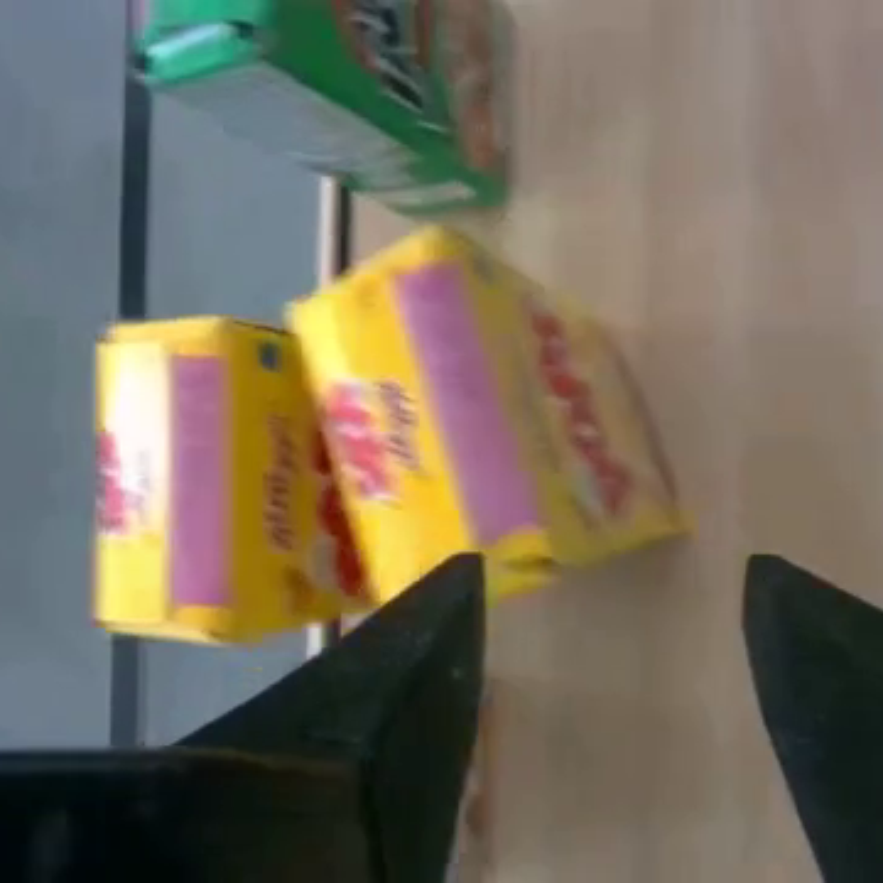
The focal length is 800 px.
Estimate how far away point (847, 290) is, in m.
0.242
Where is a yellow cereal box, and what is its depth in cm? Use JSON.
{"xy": [484, 420], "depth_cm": 15.0}
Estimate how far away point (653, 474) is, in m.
0.242
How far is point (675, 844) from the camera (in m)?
0.256
